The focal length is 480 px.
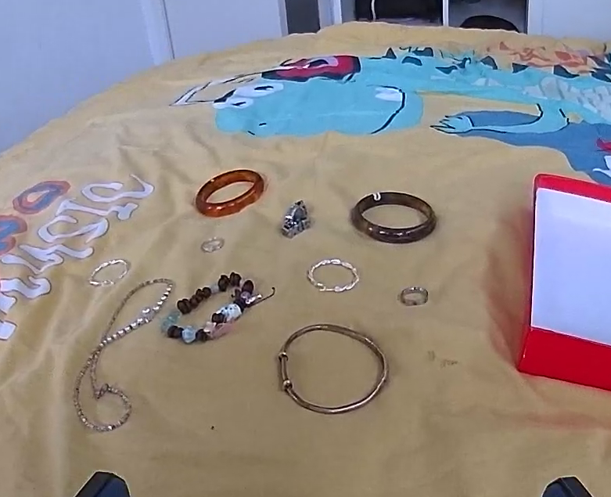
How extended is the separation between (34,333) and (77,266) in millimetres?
91

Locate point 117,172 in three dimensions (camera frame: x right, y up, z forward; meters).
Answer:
(-0.244, 0.106, 0.596)

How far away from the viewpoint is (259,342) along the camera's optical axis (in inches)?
12.47

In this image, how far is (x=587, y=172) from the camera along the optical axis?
467mm

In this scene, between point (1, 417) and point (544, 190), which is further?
point (544, 190)

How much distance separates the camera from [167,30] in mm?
2358

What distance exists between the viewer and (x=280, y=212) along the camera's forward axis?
46.3 centimetres

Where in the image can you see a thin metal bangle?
[332,366]

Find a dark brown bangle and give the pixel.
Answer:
(395, 217)

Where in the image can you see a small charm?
(296,217)

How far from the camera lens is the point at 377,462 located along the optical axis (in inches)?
9.03

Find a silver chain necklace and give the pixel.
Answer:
(106,340)

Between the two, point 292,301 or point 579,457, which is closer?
point 579,457

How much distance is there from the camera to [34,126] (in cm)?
177.5

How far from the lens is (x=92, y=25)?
1992mm

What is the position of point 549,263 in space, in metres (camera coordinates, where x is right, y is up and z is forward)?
(0.194, -0.006, 0.353)

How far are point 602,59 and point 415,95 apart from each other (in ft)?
1.913

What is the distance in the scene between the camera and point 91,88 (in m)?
2.072

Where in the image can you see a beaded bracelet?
[210, 311]

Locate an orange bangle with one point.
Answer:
[229,192]

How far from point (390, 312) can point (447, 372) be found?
0.067m

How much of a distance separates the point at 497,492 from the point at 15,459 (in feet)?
0.938

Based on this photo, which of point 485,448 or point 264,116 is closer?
point 485,448
